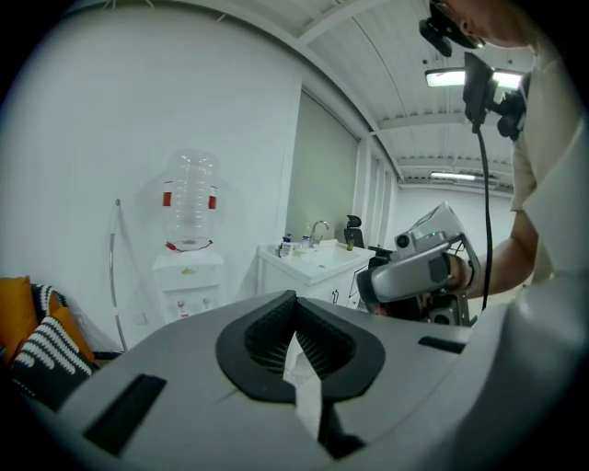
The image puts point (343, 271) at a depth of 94.0 cm.
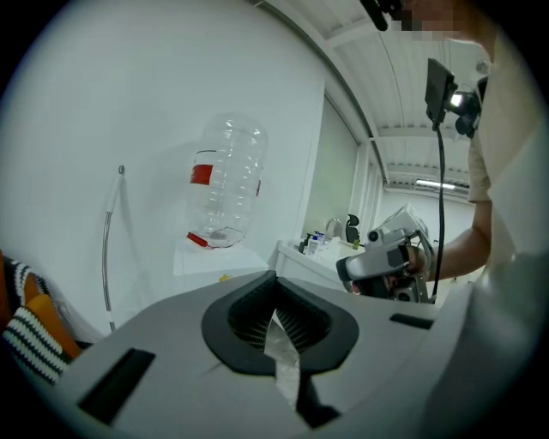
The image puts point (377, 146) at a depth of 211.6 cm.
